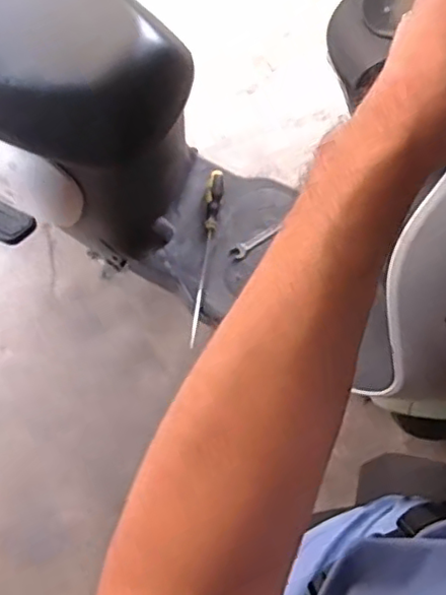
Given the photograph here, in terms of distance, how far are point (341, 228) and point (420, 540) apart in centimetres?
18.1

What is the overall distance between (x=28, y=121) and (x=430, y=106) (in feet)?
2.19

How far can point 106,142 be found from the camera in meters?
0.84

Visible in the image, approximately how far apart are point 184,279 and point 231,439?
0.95m

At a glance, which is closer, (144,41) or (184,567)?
(184,567)

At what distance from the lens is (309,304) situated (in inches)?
10.73

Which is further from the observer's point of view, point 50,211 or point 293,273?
point 50,211

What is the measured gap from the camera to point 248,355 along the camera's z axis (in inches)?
10.62

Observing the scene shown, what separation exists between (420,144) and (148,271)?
0.99 m

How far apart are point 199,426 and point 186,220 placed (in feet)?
3.22

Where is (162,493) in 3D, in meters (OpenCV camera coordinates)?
(-0.024, 0.080, 0.263)

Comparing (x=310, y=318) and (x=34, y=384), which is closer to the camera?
(x=310, y=318)

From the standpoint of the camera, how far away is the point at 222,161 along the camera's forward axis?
5.231 ft

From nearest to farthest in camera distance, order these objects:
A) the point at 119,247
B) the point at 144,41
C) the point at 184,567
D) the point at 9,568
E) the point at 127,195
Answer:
1. the point at 184,567
2. the point at 144,41
3. the point at 127,195
4. the point at 119,247
5. the point at 9,568

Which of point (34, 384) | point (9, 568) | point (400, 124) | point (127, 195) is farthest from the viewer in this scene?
point (34, 384)

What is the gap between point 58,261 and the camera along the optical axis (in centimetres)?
158.0

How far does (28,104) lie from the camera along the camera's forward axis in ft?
2.67

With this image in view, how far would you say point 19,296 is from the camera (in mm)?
1550

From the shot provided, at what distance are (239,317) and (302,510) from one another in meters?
0.10

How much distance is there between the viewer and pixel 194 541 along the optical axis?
0.829ft

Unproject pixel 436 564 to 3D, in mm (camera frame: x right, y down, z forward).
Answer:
(110, 137, 324)

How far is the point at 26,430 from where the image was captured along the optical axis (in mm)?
1352

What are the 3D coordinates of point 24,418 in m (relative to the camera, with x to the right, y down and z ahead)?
(-0.411, 0.251, 1.356)
